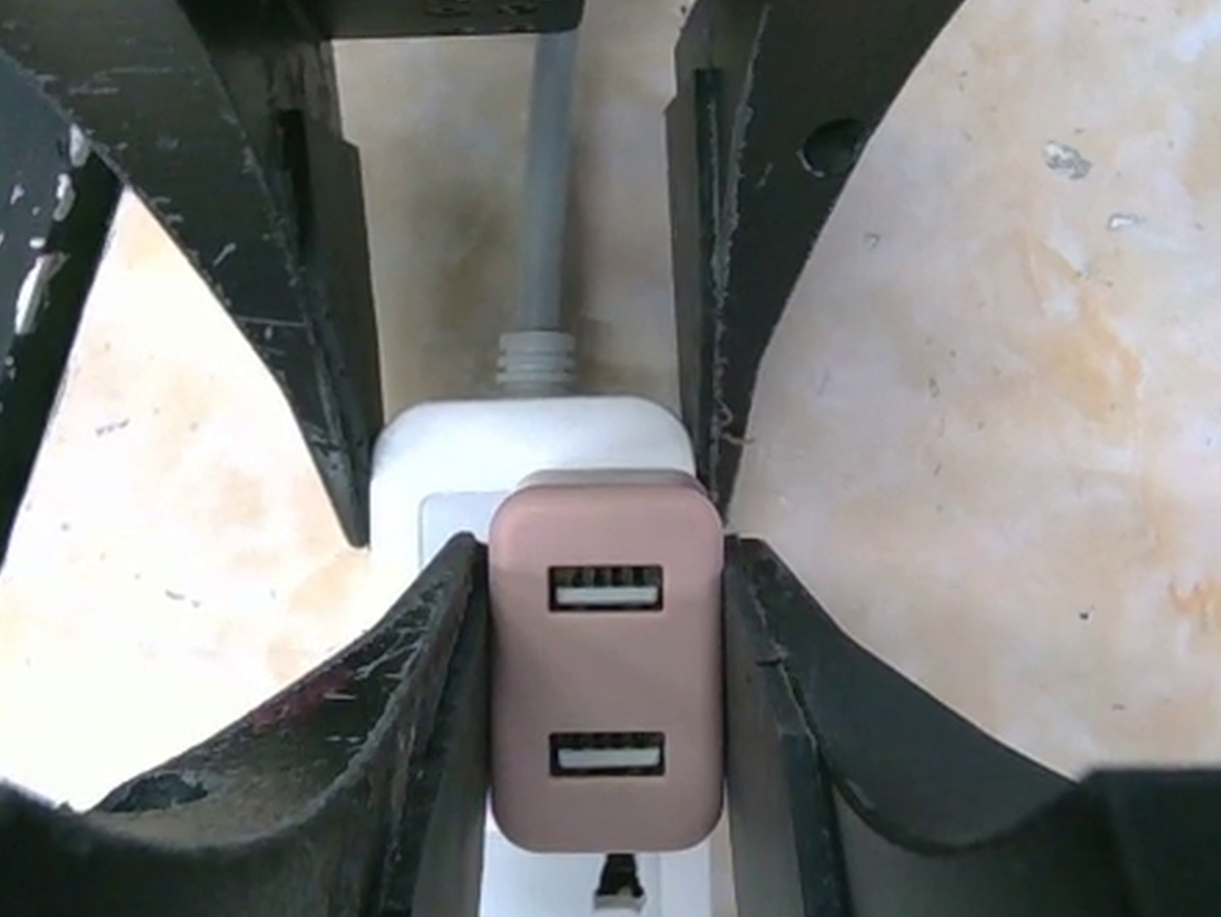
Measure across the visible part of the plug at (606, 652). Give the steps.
Real size ≈ 4.0 cm
Edge pixels: (606, 473), (606, 849)
Size in the image = 849 - 473 = 376 px
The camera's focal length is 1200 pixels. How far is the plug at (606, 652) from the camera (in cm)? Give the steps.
Depth = focal length * real size / size in the image = 1200 * 4.0 / 376 = 12.8 cm
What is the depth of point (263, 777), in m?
0.077
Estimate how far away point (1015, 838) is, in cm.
4.2
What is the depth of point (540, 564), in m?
0.128
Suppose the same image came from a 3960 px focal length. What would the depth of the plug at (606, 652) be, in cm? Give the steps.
Depth = focal length * real size / size in the image = 3960 * 4.0 / 376 = 42.1 cm
